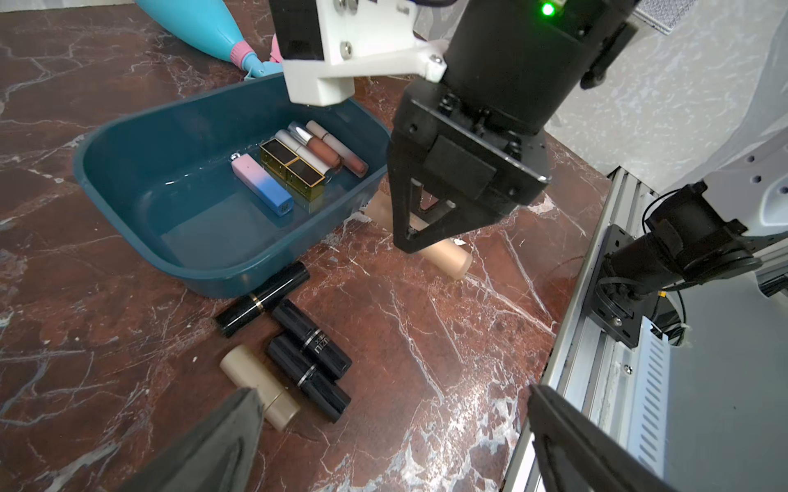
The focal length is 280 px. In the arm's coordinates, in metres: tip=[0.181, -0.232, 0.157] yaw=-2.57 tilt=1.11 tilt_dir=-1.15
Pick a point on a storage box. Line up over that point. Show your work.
Storage box: pixel (140, 140)
Spot straight below the gripper: (336, 430)
Gap right in the image ≈ -0.195 m
Gap up in the image ≈ 0.189 m
Image right, in the arm's axes = (cos(yaw), sin(yaw)) = (cos(-2.57), sin(-2.57)) = (-0.841, -0.541)
Image up, in the arm's axes = (-sin(yaw), cos(yaw)) = (0.541, -0.841)
Move = gap right * image right + gap up * image up = -0.195 * (-0.841, -0.541) + 0.189 * (0.541, -0.841) = (0.266, -0.053) m
New position = tip + move = (0.181, -0.232) + (0.266, -0.053) = (0.447, -0.285) m
Distance to move = sqrt(0.266^2 + (-0.053)^2) = 0.271 m
Lined up before the move (within 0.02 m)? 0.271 >= 0.02, so no
